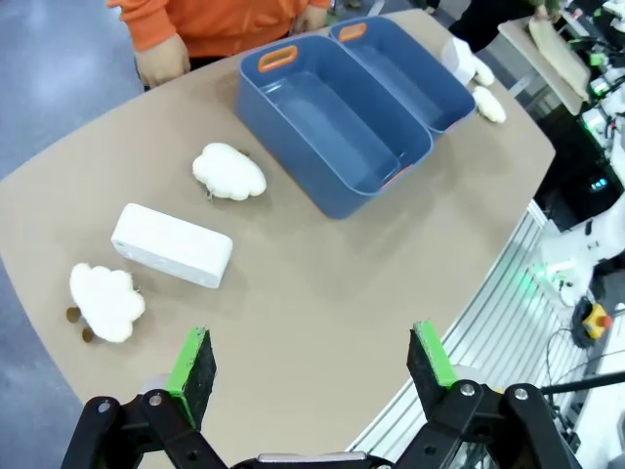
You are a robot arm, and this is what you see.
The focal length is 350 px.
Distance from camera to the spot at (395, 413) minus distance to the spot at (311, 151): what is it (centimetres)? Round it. by 14cm
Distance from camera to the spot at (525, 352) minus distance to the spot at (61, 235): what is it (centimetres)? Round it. by 35cm
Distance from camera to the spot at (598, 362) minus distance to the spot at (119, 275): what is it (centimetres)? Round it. by 44cm
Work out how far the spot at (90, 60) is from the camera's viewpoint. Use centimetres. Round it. 148cm or so.
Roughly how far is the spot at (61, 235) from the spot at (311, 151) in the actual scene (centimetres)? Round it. Around 35cm.
